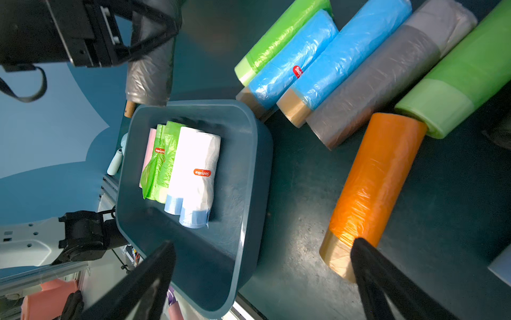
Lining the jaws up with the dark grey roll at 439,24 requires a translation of 6 inches to the right and 4 inches up.
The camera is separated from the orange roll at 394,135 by 6 inches.
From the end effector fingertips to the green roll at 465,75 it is 8 inches.
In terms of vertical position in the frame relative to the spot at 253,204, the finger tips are further down.
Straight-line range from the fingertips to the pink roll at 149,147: 15 inches.
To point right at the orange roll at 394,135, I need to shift 5 inches to the right and 1 inch up.
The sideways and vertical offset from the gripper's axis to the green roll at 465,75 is 6 inches to the right and 3 inches up.
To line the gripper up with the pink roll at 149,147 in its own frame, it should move 10 inches to the left and 3 inches down.
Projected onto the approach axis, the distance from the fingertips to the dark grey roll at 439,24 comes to 5 inches.
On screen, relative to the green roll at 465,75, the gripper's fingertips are lower.
